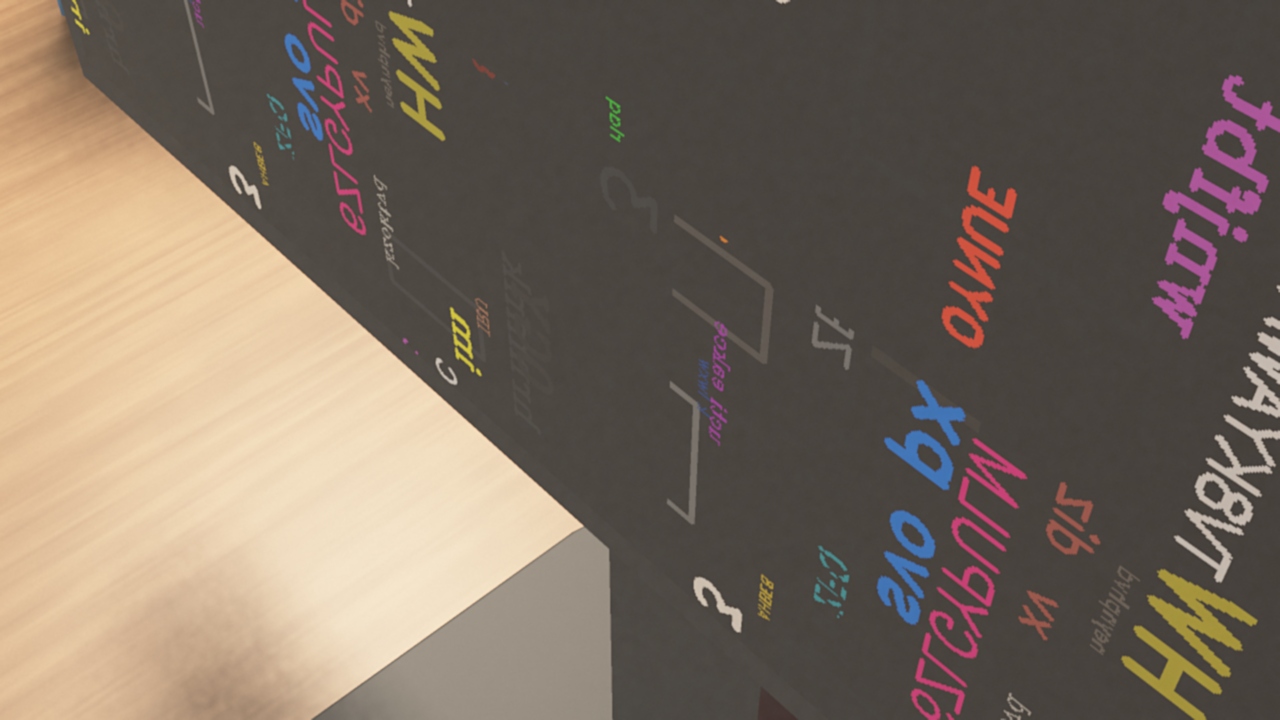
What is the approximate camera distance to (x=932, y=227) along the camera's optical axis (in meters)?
0.237

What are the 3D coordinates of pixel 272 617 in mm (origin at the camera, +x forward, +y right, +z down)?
(554, -127, 89)

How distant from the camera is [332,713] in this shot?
20.36 inches

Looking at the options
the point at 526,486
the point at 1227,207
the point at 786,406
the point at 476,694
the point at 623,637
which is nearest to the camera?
the point at 1227,207

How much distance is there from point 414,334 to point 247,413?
0.227 m

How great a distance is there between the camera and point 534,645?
1.755 feet

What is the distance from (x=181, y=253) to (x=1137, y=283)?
0.536 metres

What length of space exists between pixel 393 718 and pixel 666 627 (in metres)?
0.144

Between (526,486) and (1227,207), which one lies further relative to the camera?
(526,486)

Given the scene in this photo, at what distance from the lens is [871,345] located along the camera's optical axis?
0.263 m

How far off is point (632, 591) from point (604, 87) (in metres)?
0.170

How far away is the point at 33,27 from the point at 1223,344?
2.336 ft

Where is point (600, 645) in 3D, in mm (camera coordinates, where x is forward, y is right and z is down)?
(535, -13, 95)

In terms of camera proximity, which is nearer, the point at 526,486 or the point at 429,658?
the point at 429,658

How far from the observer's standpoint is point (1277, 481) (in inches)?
8.28

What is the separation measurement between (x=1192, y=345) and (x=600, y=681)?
34.5 cm

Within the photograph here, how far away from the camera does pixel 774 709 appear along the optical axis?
402mm

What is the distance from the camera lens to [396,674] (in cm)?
52.7

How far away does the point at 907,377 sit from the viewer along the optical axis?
260mm

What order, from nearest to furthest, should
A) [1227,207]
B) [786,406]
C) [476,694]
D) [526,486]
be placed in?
[1227,207], [786,406], [476,694], [526,486]

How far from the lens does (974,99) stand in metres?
0.217

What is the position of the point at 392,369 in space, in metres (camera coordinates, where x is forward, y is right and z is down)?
(0.634, -0.098, 0.004)
